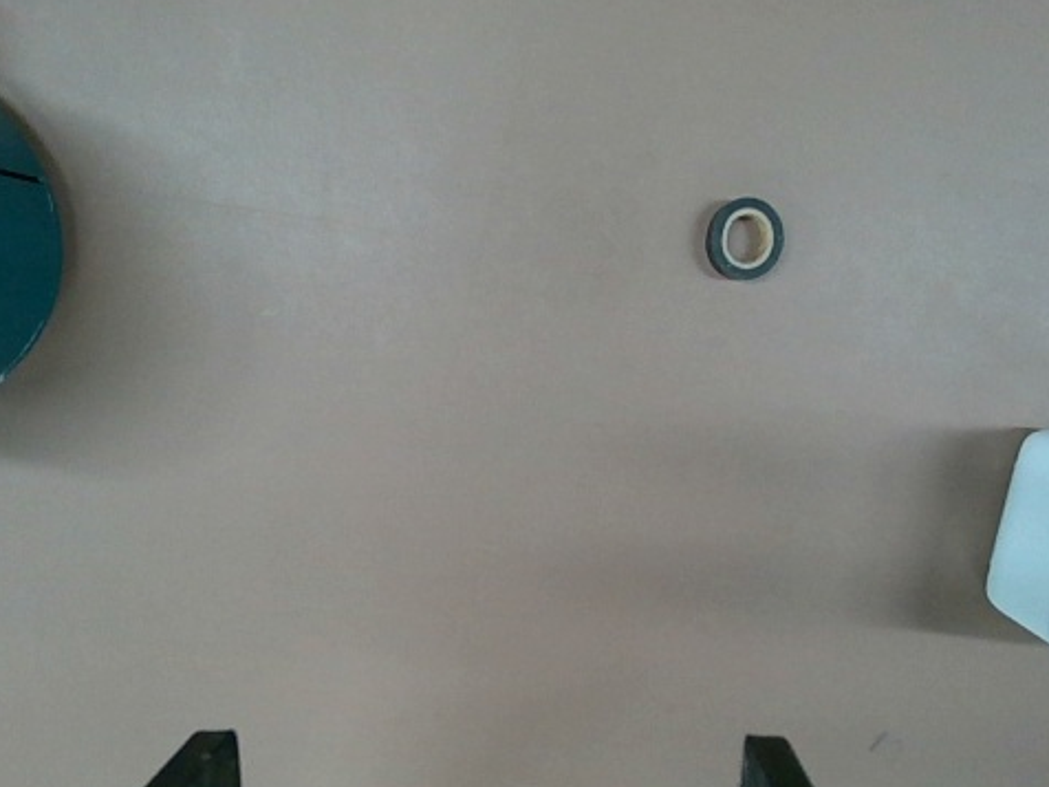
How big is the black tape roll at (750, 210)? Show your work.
True size ~ 5.4 cm
Edge pixels: (744, 199), (744, 278)
Apparent size = 278 - 199 = 79 px
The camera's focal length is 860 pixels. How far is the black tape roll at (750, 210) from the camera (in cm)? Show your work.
Depth = focal length * true size / apparent size = 860 * 5.4 / 79 = 58.8 cm
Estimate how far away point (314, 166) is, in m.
0.577
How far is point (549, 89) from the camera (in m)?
0.576
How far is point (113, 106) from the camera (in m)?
0.565
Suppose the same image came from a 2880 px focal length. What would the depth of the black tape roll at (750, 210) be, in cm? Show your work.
Depth = focal length * true size / apparent size = 2880 * 5.4 / 79 = 196.9 cm
